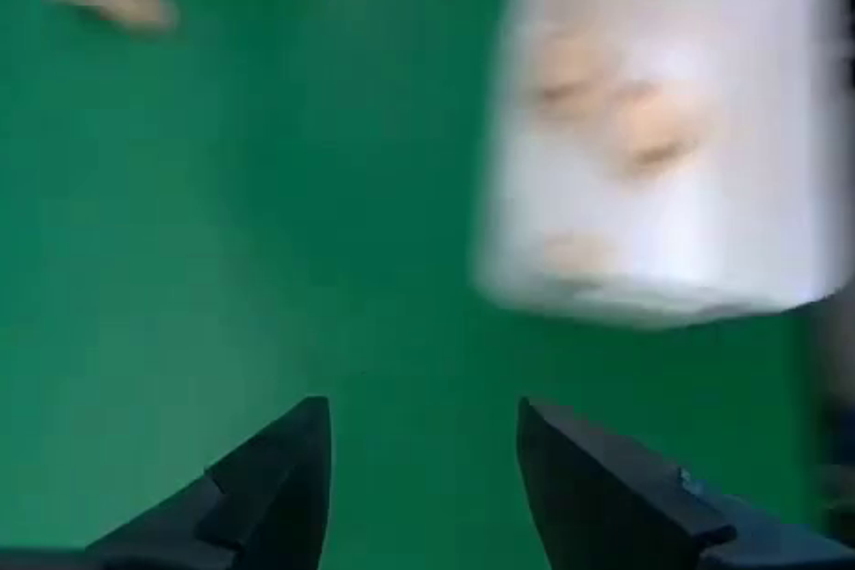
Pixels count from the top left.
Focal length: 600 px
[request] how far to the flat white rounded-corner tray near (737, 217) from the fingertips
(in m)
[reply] 0.245m.
